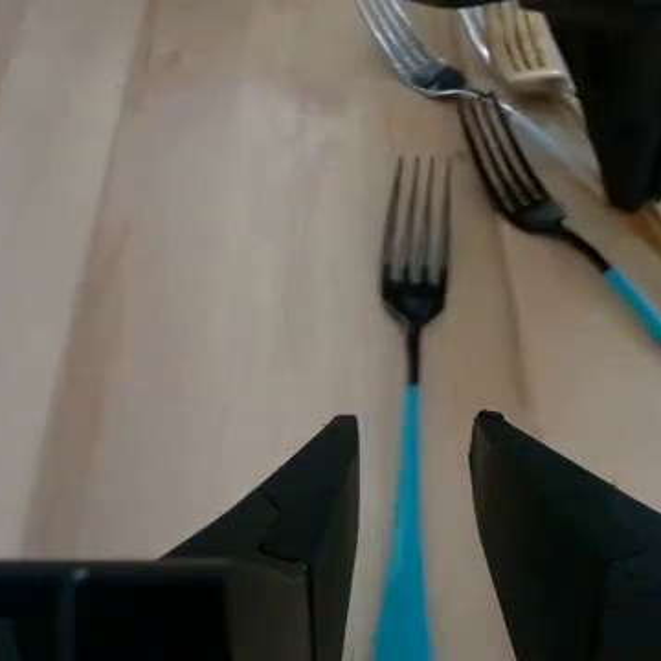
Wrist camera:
Distance of the teal-handled fork seen at x=415, y=246 from the lens?
1: 94 millimeters 2: 203 millimeters 3: 441 millimeters
2
In the wrist image, what vertical offset does the teal-handled fork seen at x=415, y=246 have from the end effector's pointing axis (millimeters)? No need to be exact.
12 millimeters up
